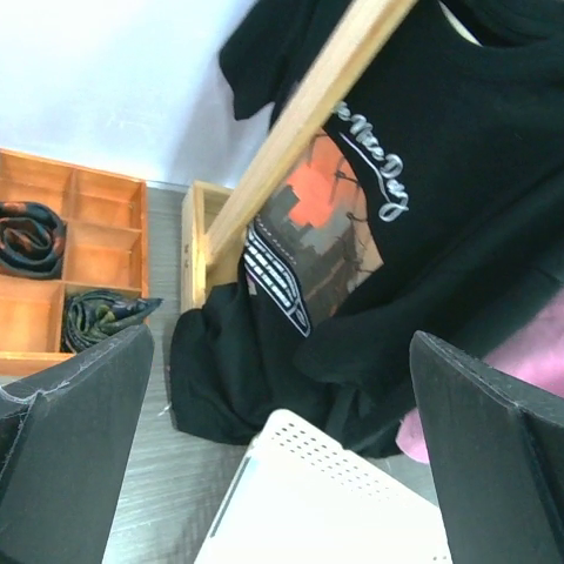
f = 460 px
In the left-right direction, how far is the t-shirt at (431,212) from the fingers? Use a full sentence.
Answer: Laterally, the t-shirt at (431,212) lies away from the gripper tips by 4.1 inches to the right.
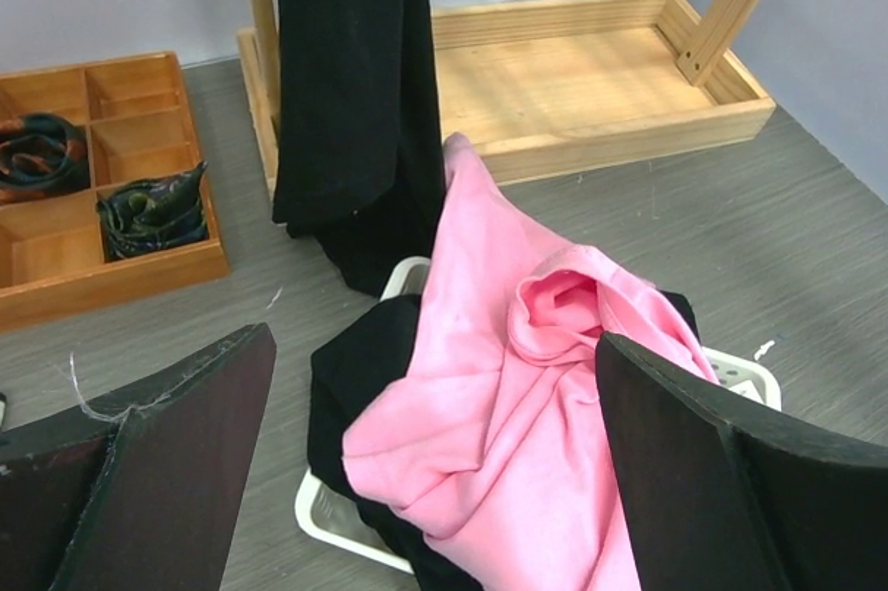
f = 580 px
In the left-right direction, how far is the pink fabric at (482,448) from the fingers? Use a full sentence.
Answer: Laterally, the pink fabric at (482,448) lies away from the gripper tips by 0.8 inches to the right.
